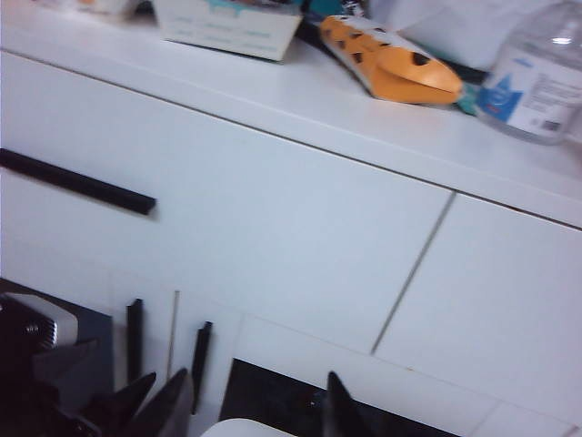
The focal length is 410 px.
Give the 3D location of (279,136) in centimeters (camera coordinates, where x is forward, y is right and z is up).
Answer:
(30.5, -1.2, 6.0)

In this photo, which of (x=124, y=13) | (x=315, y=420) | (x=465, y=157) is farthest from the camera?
(x=315, y=420)

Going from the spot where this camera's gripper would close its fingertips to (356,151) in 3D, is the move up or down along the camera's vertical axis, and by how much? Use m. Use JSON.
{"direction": "up", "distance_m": 0.084}

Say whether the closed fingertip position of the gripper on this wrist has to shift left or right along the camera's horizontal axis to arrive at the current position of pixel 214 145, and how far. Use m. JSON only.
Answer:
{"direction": "left", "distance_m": 0.054}

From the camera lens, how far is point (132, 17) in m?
0.396

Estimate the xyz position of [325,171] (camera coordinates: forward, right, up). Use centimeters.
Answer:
(31.0, 2.2, 3.4)

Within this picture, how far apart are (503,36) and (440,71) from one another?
160mm

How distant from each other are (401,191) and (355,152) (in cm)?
4.6

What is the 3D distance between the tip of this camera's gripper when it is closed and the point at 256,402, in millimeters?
427

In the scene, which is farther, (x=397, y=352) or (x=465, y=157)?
(x=397, y=352)

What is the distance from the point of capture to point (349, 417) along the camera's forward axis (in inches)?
3.19

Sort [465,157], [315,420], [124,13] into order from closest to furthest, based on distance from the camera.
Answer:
[465,157]
[124,13]
[315,420]

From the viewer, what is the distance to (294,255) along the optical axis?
0.356 metres

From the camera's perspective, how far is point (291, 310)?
39.1cm

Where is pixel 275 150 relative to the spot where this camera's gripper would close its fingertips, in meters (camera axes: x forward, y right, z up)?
(0.214, -0.006, 0.087)

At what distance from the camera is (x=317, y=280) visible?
1.199 feet

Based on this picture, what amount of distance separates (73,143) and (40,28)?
9.0cm

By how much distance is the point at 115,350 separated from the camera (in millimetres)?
479

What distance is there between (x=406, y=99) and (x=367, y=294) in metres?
0.177

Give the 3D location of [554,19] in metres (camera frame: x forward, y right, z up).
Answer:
(0.336, 0.210, 0.161)

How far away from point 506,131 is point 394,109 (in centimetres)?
10.4

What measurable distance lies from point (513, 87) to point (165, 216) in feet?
1.046

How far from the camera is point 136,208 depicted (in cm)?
35.2

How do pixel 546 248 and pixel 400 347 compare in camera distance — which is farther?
pixel 400 347

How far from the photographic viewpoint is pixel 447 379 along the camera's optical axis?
0.393m

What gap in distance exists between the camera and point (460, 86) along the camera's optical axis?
372mm

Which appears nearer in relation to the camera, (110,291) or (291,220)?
(291,220)
